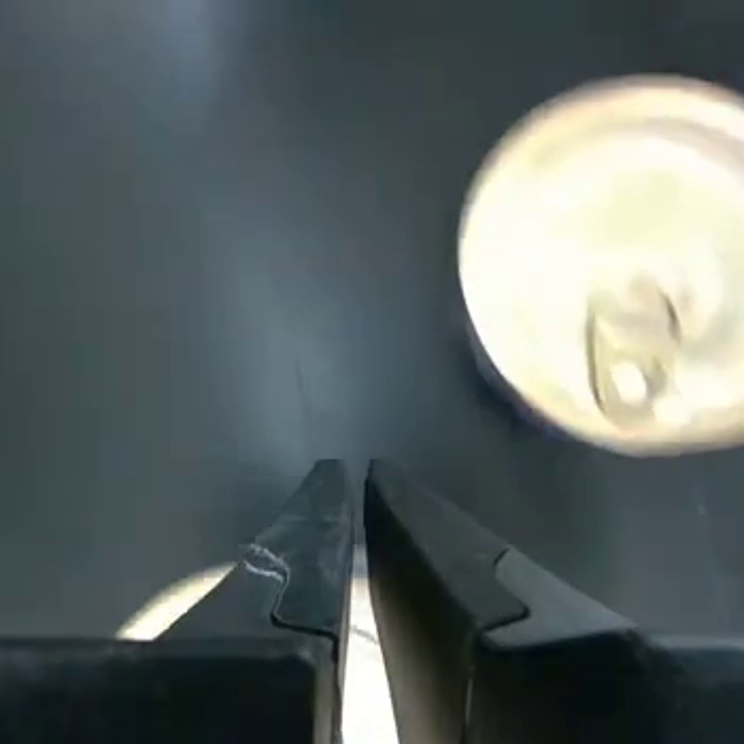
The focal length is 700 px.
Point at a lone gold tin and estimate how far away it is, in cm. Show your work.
Position in the image: (655, 268)
Edge pixels: (633, 77), (680, 452)
Apparent size = sqrt((680 - 633)**2 + (452 - 77)**2) = 378 px
Real size ~ 9.3 cm
Depth = focal length * real size / apparent size = 700 * 9.3 / 378 = 17.2 cm
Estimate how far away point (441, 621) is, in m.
0.066
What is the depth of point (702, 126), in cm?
16.6
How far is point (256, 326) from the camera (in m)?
0.222
